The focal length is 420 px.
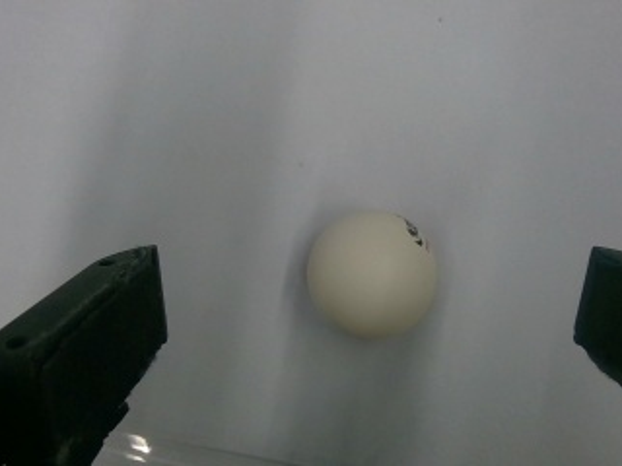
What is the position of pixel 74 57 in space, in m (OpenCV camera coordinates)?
(-0.092, -0.069, 0.168)

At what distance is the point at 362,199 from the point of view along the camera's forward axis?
0.512 feet

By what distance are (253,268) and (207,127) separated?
5.7cm

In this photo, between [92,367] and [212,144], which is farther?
[212,144]

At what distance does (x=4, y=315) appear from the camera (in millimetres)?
171

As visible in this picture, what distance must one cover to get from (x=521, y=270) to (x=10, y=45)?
8.46 inches

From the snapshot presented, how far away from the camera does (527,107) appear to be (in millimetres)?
150

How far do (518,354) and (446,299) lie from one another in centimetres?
3.3

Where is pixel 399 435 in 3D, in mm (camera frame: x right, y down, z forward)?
(33, 76, 155)

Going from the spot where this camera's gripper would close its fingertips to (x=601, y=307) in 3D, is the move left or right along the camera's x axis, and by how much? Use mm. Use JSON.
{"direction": "right", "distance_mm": 41}

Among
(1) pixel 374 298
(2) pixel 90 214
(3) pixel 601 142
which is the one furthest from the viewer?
(2) pixel 90 214

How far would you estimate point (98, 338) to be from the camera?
65 millimetres

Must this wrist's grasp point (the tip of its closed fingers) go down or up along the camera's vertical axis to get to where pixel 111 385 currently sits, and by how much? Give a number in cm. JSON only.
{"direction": "down", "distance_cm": 1.7}

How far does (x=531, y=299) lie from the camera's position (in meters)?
0.150

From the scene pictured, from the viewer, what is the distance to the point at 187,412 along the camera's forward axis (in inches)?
6.41

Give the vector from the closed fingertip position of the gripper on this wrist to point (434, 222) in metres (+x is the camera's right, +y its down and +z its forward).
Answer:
(0.030, -0.011, 0.041)

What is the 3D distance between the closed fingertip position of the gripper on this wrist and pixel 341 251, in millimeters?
13

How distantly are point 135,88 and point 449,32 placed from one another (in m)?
0.121

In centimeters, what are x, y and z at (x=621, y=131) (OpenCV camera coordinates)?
(11.3, -3.7, 14.6)

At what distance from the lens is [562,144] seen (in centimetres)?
14.9

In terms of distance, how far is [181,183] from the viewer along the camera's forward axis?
0.536ft

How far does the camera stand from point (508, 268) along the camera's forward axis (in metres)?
0.151

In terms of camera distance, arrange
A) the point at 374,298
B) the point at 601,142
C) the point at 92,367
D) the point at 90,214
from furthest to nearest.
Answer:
1. the point at 90,214
2. the point at 601,142
3. the point at 374,298
4. the point at 92,367

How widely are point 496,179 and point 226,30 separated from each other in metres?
0.116

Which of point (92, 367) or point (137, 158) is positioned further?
point (137, 158)

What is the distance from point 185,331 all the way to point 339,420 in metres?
0.067

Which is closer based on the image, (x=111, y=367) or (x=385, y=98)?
(x=111, y=367)
